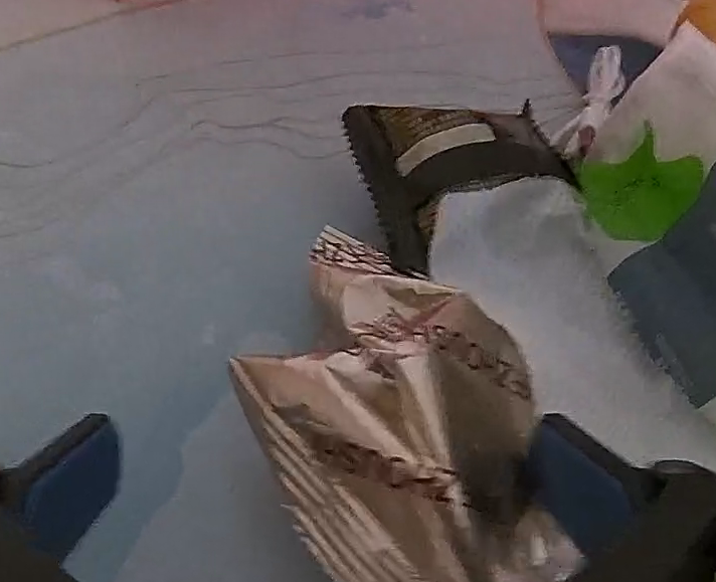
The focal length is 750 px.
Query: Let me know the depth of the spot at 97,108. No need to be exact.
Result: 0.24 m
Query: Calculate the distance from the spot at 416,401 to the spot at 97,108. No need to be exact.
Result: 0.17 m
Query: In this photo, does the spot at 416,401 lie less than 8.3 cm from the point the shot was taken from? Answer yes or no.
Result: no
